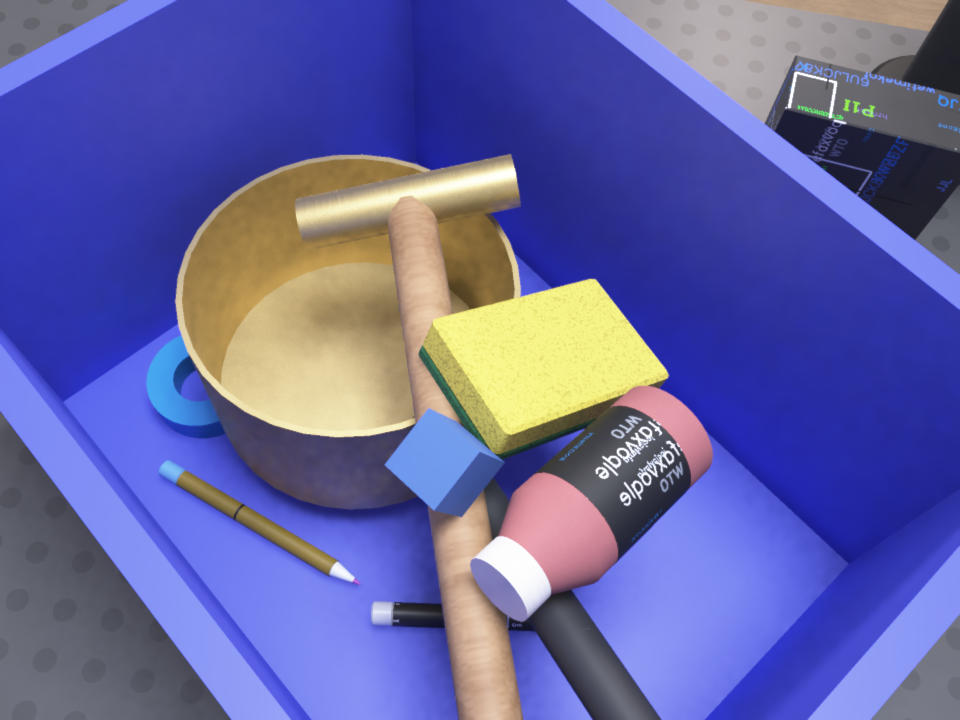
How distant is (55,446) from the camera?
31.8cm

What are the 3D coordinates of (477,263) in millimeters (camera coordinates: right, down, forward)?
(-1, -55, 536)

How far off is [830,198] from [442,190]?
182 mm

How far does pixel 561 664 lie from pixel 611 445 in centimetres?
8.7

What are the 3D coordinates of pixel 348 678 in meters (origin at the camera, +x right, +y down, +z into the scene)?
(-0.069, 0.167, 0.495)

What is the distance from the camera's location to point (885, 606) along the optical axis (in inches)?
13.19

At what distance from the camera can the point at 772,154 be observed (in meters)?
0.387

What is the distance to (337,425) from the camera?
1.745 ft

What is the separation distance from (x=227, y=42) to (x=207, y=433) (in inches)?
8.63

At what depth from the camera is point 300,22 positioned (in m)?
0.476

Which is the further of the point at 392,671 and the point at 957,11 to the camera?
the point at 957,11

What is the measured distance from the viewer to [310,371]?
548 millimetres

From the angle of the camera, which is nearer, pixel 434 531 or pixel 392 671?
pixel 434 531

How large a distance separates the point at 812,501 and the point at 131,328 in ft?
1.317

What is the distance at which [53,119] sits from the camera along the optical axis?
1.351 ft

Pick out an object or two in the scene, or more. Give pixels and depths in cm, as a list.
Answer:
- pot [348, 368]: 55.1 cm
- pen [255, 521]: 52.1 cm

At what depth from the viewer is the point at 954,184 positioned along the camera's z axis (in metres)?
0.464

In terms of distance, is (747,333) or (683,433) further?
(747,333)
